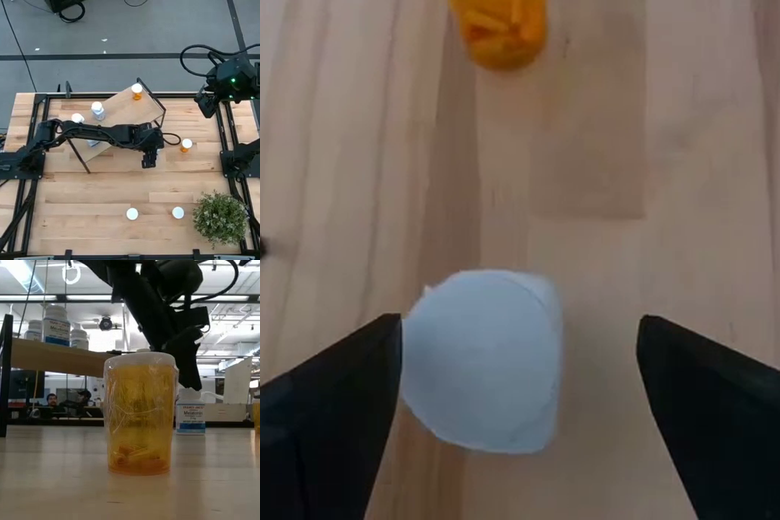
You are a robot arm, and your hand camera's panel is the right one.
- In the image from the wrist camera, what shift lines the gripper up on the white medicine bottle at (483, 360), in cm?
- 1.1 centimeters to the left, then 0.4 centimeters down.
- Estimate how far from the lens the white medicine bottle at (483, 360) is.
A. 5.5 centimeters
B. 10.9 centimeters
- B.
